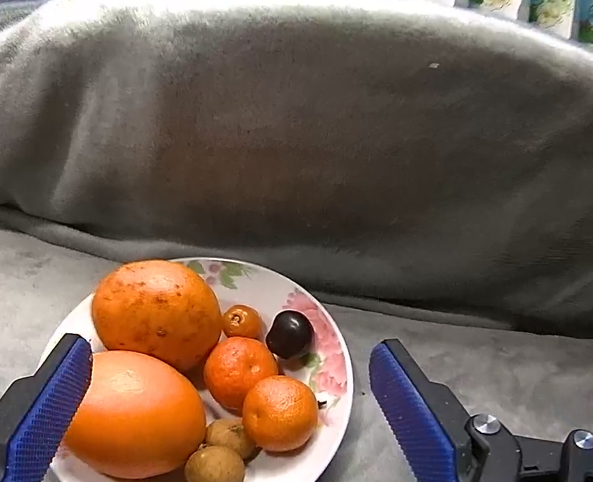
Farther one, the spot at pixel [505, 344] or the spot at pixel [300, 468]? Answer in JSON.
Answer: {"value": "spot at pixel [505, 344]"}
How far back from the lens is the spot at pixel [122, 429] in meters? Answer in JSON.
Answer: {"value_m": 0.140}
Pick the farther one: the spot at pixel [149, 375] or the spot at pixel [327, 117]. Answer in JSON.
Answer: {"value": "spot at pixel [327, 117]"}
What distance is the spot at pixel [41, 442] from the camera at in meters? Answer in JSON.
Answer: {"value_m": 0.068}
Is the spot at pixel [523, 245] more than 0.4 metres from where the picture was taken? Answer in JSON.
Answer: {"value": false}
